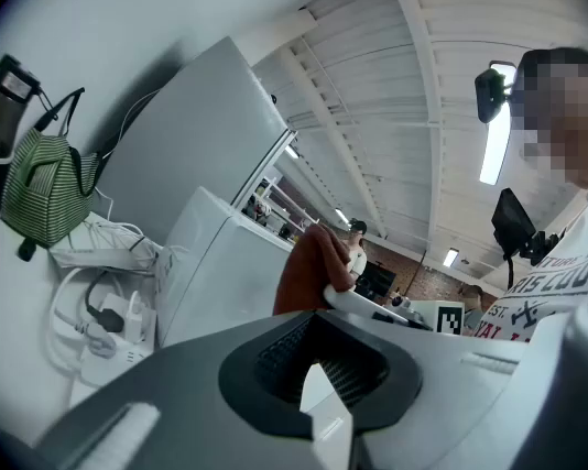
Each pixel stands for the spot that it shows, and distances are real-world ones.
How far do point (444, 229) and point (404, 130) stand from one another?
2.43m

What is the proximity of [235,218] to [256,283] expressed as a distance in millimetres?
100

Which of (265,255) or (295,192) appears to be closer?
(265,255)

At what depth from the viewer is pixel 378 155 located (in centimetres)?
235.1

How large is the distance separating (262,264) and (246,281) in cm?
3.3

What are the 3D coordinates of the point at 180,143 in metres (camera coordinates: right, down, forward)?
(-0.398, -0.310, 0.477)

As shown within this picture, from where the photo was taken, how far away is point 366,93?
4.888ft

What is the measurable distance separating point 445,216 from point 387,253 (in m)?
1.94

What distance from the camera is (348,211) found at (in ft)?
14.71

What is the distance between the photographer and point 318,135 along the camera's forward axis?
9.045 ft

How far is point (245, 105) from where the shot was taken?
1.841 ft

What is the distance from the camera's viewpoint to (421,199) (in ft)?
8.40

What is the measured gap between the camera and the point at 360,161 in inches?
109.30

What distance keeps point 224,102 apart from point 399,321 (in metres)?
0.79

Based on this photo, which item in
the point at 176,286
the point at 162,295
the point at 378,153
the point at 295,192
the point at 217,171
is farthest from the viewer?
the point at 295,192

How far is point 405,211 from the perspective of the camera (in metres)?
3.25

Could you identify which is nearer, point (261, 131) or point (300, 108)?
point (261, 131)

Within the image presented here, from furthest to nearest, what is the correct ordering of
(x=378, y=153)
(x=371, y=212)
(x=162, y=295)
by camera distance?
1. (x=371, y=212)
2. (x=378, y=153)
3. (x=162, y=295)

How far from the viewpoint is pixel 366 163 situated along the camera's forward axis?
272.7 cm

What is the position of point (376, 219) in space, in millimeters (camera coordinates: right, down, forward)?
(2164, -409, 4064)

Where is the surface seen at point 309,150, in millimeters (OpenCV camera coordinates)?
(324, -1851, 3366)

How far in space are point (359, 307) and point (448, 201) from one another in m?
3.24

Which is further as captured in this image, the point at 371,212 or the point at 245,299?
the point at 371,212
